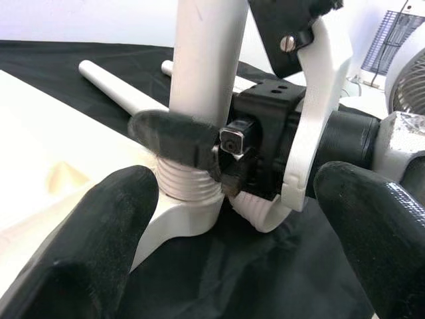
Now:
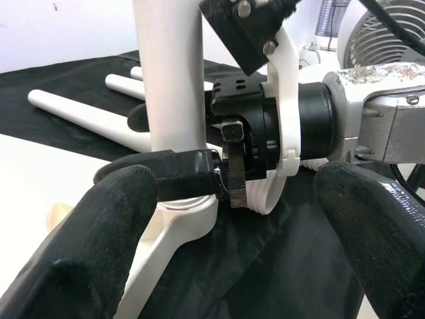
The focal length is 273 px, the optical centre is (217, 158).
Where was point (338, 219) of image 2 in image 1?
on the gripper
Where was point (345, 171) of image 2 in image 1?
on the gripper
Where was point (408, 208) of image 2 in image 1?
on the gripper
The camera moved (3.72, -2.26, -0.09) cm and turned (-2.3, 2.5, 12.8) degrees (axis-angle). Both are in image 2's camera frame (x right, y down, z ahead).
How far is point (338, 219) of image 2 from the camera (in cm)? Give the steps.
In image 1: it moves with the camera, so can't triangulate
Depth by eye ≈ 8.8 cm
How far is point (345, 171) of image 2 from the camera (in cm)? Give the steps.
In image 1: it moves with the camera, so can't triangulate
Depth by eye ≈ 8.5 cm
